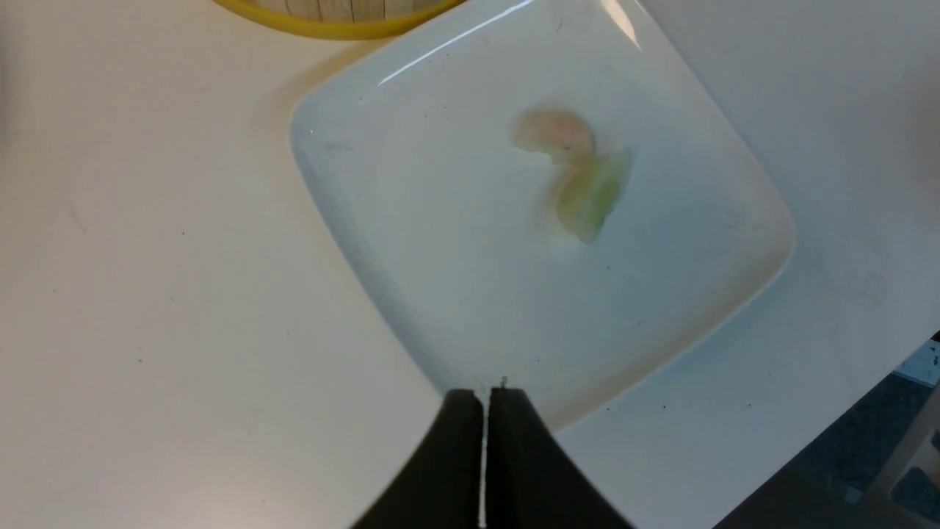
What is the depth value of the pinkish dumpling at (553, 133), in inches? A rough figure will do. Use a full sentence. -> Relative to the camera, the pinkish dumpling at (553, 133) sits at a depth of 15 inches.
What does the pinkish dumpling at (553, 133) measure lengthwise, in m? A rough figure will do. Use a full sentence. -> The actual length of the pinkish dumpling at (553, 133) is close to 0.05 meters.
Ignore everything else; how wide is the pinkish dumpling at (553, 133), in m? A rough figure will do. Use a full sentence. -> The width of the pinkish dumpling at (553, 133) is 0.03 meters.
